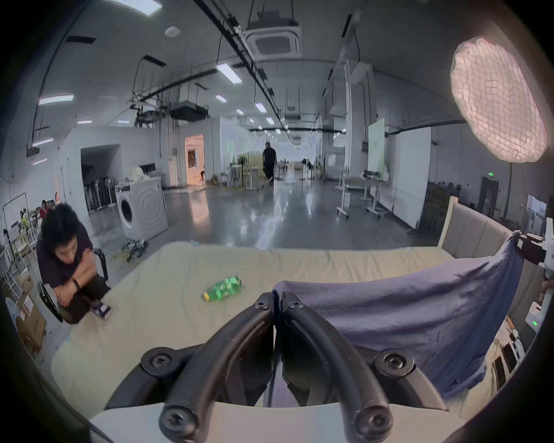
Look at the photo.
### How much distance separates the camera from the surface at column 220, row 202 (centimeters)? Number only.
392.2

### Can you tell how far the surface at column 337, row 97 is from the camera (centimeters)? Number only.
501.8

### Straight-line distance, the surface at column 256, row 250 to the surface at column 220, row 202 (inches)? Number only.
130.9

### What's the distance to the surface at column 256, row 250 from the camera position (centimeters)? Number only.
92.8

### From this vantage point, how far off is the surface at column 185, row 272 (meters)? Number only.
0.697

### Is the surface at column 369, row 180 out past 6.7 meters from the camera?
No

